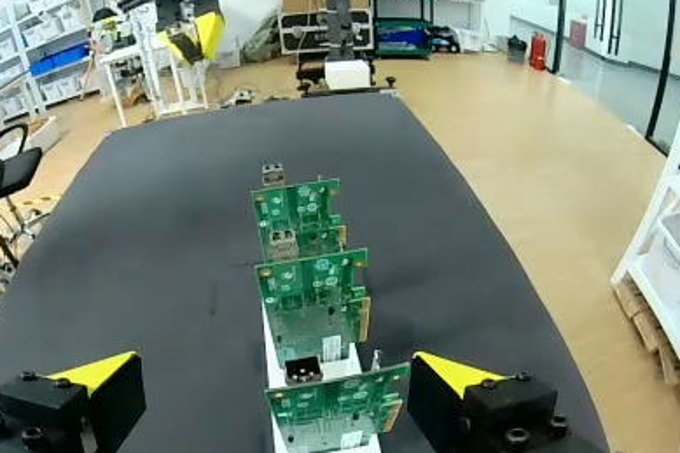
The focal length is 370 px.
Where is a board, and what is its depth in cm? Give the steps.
Location: (319, 312)
Edge pixels: (267, 317), (369, 300)
Apparent size = √((369 − 267)² + (317 − 300)²) = 103 px
Physical size ≈ 6.8 cm
Depth = focal length × physical size ÷ apparent size = 370 × 6.8 ÷ 103 = 24.4 cm
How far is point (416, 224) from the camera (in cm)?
43.5
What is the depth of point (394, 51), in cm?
334.8
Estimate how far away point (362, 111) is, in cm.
69.9
